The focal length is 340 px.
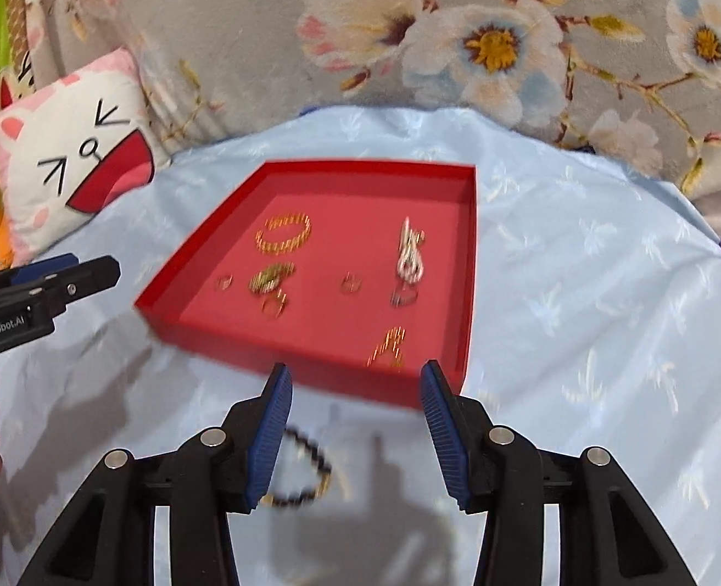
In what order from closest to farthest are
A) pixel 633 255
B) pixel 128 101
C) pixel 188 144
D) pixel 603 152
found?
pixel 633 255
pixel 603 152
pixel 128 101
pixel 188 144

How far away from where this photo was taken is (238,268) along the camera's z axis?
315mm

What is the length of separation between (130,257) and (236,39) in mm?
353

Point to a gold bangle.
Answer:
(285, 232)

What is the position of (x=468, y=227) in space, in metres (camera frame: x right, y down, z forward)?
(0.106, -0.064, 0.319)

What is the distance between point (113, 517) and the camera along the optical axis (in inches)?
1.75

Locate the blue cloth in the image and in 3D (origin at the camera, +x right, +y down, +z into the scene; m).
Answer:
(601, 336), at (0.186, 0.034, 0.214)

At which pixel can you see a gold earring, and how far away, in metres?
[387, 347], 0.238 metres

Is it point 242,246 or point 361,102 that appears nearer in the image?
point 242,246

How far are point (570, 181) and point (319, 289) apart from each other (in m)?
0.30

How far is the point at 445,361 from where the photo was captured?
22.3 cm

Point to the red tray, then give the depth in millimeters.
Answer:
(222, 297), 289 millimeters

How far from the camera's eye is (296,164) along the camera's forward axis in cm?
36.8

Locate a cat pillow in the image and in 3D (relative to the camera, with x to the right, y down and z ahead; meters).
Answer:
[74,166], at (-0.484, -0.212, 0.392)

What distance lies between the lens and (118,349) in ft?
0.82

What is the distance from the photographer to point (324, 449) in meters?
0.19

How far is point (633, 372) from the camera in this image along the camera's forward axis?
0.622 feet

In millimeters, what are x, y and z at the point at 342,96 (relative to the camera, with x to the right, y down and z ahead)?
(-25, -289, 442)

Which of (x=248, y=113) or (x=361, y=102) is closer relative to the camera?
(x=361, y=102)

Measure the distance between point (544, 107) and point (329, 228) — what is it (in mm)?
330

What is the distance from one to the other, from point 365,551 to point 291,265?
0.24 metres

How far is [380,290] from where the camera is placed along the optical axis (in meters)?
0.28

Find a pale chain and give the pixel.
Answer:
(410, 254)
